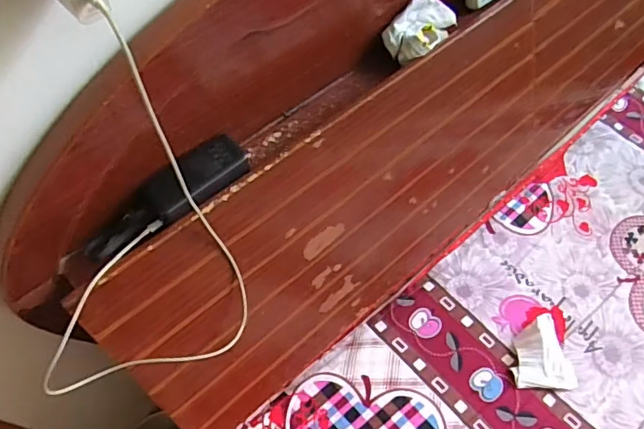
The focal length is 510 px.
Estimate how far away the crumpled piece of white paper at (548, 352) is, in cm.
93.8
